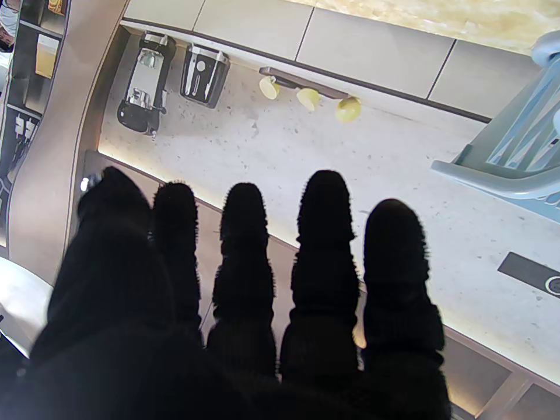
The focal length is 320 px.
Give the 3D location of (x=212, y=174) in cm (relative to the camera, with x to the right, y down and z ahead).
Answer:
(-14.7, -7.6, 68.4)

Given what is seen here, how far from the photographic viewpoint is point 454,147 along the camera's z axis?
537 millimetres

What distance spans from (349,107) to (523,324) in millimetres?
456

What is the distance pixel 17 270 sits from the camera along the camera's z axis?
95.7 cm

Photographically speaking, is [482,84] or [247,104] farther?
[247,104]

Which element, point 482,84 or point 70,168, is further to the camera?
point 70,168

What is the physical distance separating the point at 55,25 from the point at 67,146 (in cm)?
34.9

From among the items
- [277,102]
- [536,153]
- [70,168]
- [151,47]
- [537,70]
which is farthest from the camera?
[70,168]

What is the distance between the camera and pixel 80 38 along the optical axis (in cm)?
79.7

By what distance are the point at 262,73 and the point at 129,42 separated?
346mm

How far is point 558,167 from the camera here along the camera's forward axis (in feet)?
0.796

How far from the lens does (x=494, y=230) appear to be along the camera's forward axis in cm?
52.8

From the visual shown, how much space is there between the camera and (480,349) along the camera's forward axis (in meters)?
0.552

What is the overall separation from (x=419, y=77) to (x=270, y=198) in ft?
1.091

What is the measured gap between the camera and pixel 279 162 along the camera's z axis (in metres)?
0.635

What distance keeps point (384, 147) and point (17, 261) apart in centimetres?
110.8

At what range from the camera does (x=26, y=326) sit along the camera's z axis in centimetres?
99.6

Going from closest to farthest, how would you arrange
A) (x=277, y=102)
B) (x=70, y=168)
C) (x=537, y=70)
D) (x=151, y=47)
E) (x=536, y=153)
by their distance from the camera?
(x=536, y=153) → (x=537, y=70) → (x=277, y=102) → (x=151, y=47) → (x=70, y=168)

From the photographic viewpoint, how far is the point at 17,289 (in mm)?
975

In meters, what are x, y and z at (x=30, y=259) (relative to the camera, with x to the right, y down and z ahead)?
(-0.766, 0.153, 0.923)

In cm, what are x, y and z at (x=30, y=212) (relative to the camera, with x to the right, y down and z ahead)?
(-73.5, 0.6, 88.9)

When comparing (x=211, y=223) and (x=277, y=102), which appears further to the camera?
(x=211, y=223)

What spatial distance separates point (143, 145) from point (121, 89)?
13.6cm
